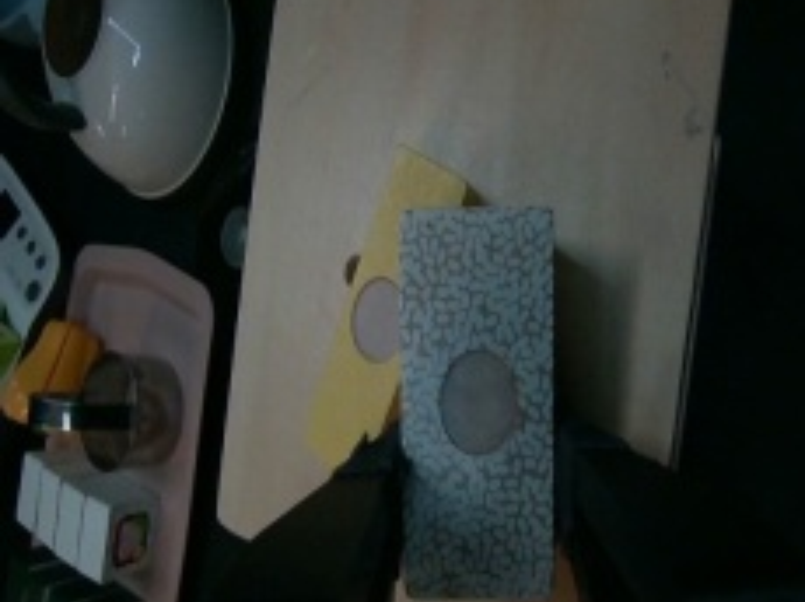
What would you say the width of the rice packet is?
3.3 centimeters

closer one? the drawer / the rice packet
The rice packet

